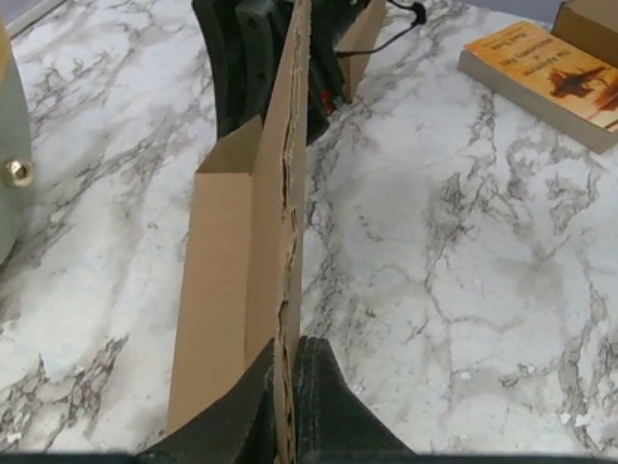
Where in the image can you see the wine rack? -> The camera can't see the wine rack from here.
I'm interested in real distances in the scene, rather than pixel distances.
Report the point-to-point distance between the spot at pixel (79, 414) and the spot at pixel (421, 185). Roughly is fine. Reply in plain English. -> The spot at pixel (421, 185) lies at a distance from the spot at pixel (79, 414) of about 32 centimeters.
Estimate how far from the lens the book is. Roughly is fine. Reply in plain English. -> From where the picture was taken, the book is about 58 centimeters away.
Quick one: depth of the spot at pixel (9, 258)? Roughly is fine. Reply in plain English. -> The camera sees the spot at pixel (9, 258) at a depth of 45 centimeters.
